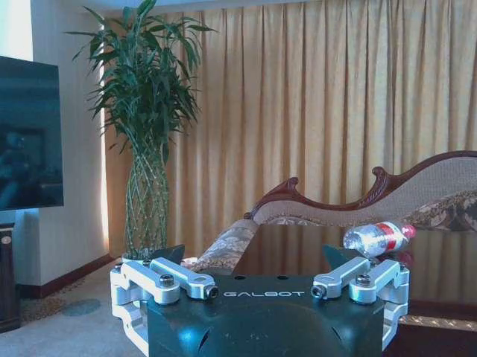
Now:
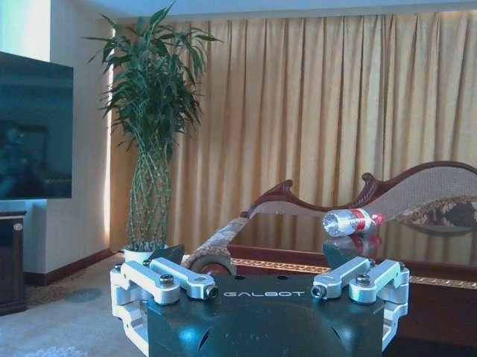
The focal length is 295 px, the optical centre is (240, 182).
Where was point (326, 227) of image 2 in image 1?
[349, 248]
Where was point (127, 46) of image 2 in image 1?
[114, 40]
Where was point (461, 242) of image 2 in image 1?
out of view
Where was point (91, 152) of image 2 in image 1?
[84, 155]
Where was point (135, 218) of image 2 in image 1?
[132, 224]
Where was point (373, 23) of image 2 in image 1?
[379, 4]
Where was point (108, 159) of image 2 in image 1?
[103, 161]
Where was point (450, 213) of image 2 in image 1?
[472, 208]
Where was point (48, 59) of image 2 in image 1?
[31, 58]
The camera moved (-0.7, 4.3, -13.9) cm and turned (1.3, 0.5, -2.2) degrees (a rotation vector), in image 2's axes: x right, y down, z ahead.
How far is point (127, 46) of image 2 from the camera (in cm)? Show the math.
In image 1: (114, 40)
Lens distortion: small
Without the rotation = (114, 40) rotated by (-1.3, -0.5, 2.2) degrees = (118, 43)
Disparity in x = 118 - 127 = -9 px, too small to triangulate
Depth by eye ~ 204.1 cm
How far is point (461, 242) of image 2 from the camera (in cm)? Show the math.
In image 1: out of view, so can't triangulate
Depth by eye ~ 70.9 cm
